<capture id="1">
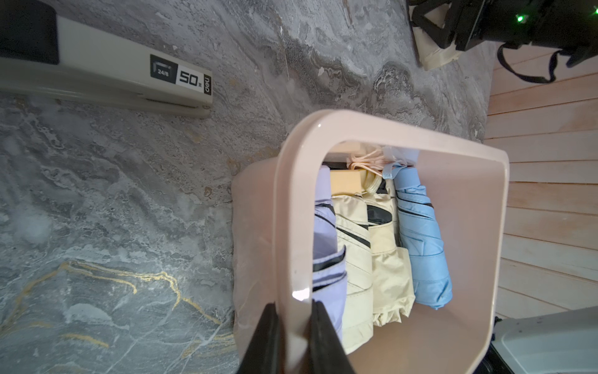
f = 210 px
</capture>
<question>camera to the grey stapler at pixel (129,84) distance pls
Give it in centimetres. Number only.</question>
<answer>12.6</answer>
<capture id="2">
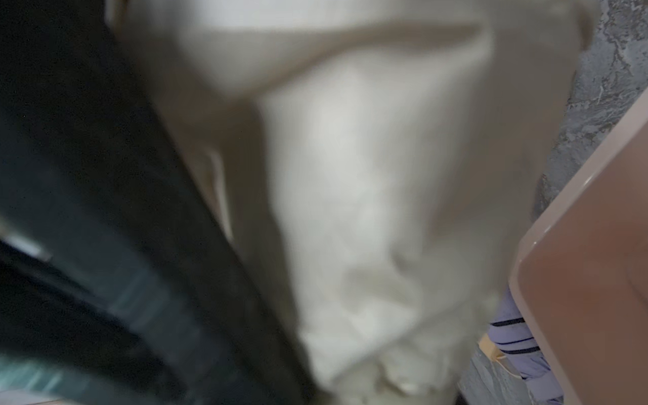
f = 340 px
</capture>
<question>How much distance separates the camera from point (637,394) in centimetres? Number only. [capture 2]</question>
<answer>21.6</answer>
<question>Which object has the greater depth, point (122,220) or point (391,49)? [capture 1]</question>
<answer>point (391,49)</answer>
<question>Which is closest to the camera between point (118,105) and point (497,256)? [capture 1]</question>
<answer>point (118,105)</answer>
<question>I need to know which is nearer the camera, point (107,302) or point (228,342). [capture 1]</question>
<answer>point (107,302)</answer>
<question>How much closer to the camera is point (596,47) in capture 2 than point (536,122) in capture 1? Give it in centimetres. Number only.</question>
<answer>22.6</answer>
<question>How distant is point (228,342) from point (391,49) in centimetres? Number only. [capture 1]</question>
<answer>42.5</answer>
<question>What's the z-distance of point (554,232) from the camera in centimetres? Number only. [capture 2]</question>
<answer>21.9</answer>
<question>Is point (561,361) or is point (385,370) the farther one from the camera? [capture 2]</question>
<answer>point (561,361)</answer>
